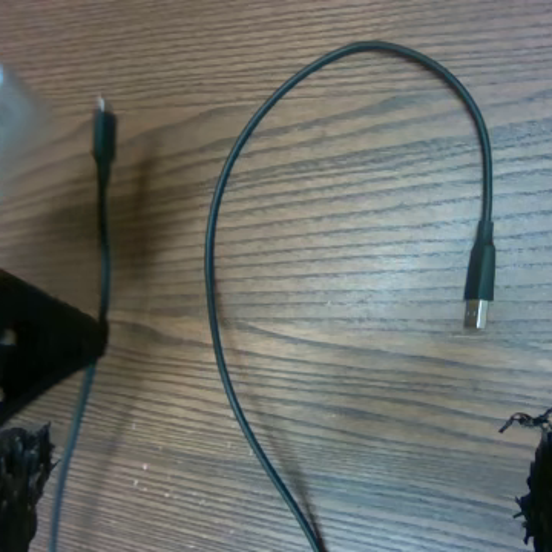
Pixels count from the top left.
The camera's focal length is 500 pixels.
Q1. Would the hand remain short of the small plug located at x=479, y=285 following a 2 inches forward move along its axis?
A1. yes

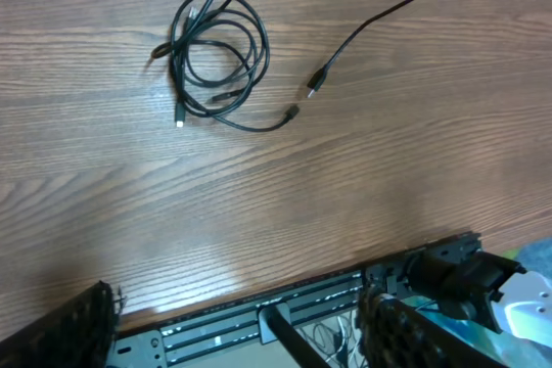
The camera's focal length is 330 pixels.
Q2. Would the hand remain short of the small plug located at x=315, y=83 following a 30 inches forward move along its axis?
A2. no

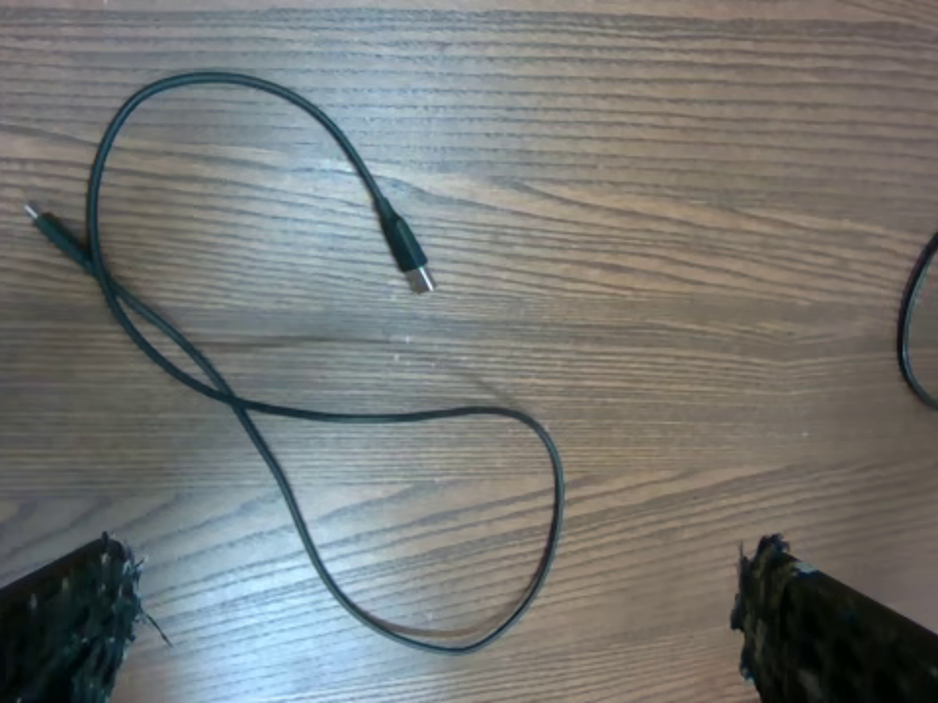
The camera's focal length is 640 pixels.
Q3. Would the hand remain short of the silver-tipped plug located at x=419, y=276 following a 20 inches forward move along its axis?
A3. no

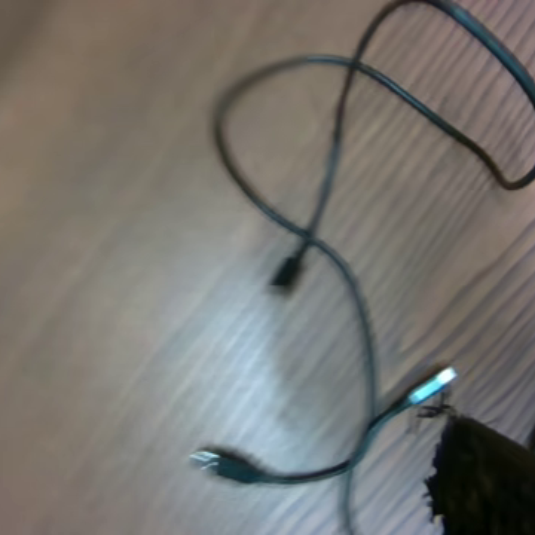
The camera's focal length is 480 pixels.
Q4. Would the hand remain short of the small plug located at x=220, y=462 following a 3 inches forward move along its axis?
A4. yes

